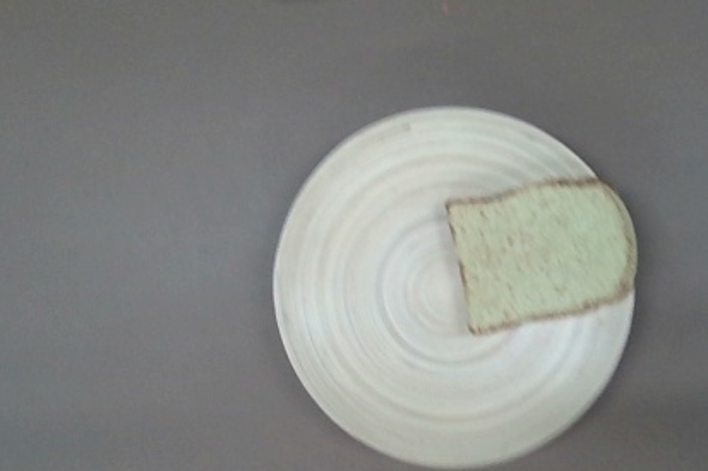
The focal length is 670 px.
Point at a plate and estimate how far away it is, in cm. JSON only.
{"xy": [383, 350], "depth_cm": 59.4}
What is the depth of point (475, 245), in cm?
55.8
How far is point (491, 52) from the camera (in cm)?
57.7
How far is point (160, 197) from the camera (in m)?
0.63
